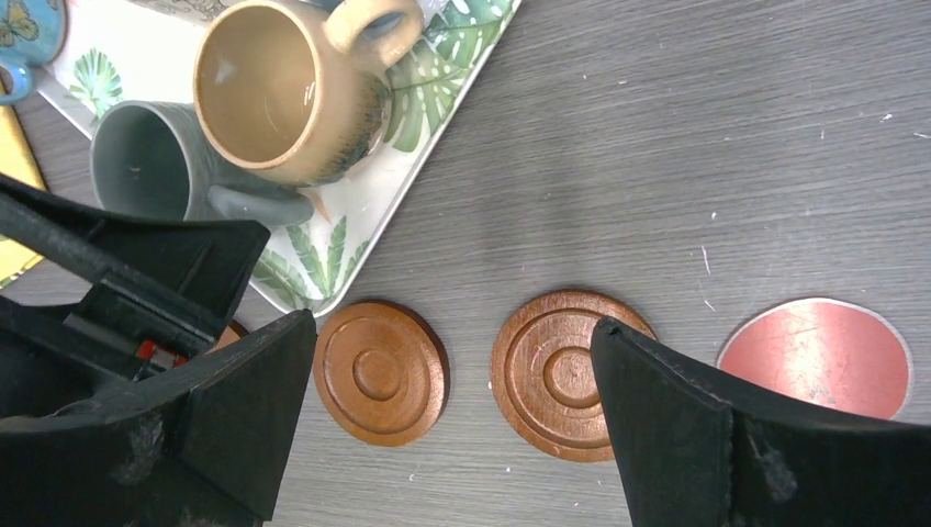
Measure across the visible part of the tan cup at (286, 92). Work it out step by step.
Physical size ≈ 10.6 cm
Edges: (194, 92), (389, 92)
Apparent size = 389 − 194 = 195 px
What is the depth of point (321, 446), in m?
0.387
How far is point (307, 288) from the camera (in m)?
0.364
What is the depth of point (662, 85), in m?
0.262
